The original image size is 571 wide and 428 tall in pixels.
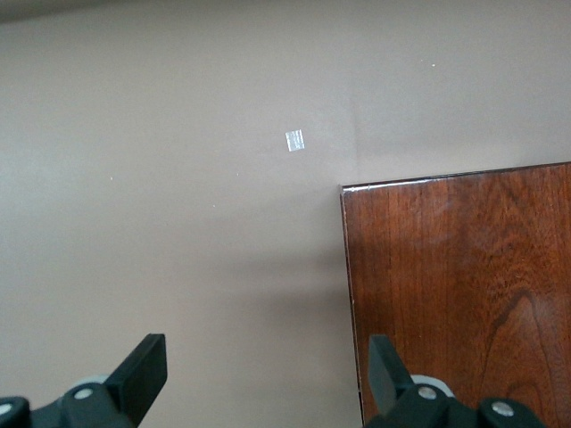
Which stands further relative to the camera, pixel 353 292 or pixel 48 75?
pixel 48 75

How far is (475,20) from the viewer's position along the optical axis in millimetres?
489

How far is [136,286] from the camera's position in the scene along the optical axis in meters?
0.585

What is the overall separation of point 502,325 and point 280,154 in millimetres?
362

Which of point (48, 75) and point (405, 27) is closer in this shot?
point (405, 27)

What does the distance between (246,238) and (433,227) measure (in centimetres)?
30.9

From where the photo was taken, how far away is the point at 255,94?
1.743 ft

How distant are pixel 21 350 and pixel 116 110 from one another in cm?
46.9

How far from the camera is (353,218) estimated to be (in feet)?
1.076

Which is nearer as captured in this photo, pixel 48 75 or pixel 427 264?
pixel 427 264

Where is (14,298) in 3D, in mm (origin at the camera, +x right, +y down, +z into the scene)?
(-490, 144, 614)

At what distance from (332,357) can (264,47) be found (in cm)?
49.7

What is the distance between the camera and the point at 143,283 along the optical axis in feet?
1.913

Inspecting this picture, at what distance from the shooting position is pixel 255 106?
1.749ft

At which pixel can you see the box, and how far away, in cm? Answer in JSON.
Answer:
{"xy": [464, 286], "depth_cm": 32.4}

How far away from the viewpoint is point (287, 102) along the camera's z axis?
527mm

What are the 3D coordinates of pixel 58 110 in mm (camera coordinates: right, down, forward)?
(-382, -179, 570)

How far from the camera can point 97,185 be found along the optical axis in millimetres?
575
